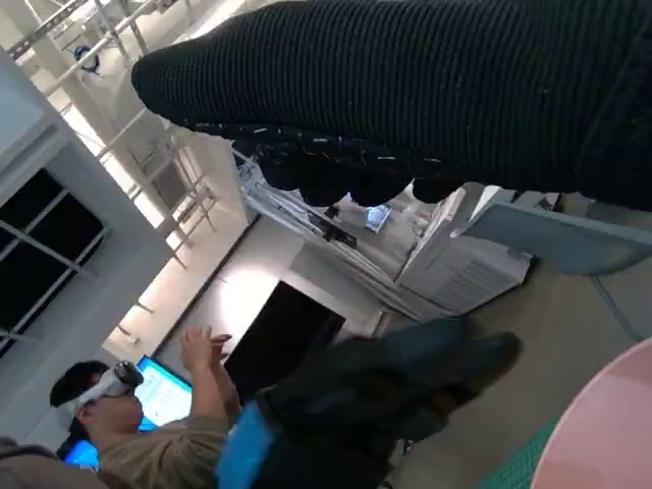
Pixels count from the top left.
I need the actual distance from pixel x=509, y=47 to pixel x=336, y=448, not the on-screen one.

14.7 cm

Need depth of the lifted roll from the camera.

I don't see any lifted roll in this image.

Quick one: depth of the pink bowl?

21.6 cm

